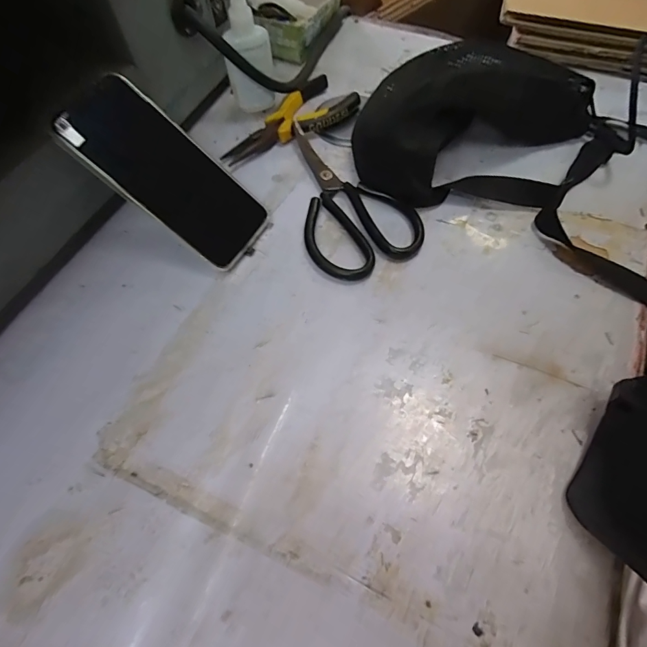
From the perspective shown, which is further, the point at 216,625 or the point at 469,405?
the point at 469,405

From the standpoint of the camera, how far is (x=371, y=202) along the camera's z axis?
370 mm

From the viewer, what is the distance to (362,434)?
0.903 feet

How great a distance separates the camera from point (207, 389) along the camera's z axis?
0.968 feet

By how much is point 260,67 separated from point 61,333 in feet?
1.046

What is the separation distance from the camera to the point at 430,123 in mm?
324

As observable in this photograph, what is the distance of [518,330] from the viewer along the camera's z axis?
1.007ft

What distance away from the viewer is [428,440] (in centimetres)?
27.2

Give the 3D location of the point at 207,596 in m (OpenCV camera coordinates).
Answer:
(-0.069, 0.163, 0.235)

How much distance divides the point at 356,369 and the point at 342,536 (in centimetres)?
11.1

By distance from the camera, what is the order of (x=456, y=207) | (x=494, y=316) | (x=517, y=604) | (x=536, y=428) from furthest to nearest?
(x=456, y=207)
(x=494, y=316)
(x=536, y=428)
(x=517, y=604)

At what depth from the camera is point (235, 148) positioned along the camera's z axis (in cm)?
40.8

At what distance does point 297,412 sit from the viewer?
0.927 ft

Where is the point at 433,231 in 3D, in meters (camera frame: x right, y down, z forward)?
(0.100, -0.084, 0.353)

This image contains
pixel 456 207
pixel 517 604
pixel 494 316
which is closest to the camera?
pixel 517 604

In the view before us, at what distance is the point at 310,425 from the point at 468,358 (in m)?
0.131

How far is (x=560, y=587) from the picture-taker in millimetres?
230

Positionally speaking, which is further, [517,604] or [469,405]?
[469,405]

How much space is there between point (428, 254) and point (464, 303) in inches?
2.19

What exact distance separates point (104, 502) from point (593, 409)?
34.2 centimetres

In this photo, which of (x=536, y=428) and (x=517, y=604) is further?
(x=536, y=428)

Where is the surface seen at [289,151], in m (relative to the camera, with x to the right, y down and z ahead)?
(-0.035, -0.181, 0.408)

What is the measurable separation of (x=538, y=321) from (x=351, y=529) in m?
0.213
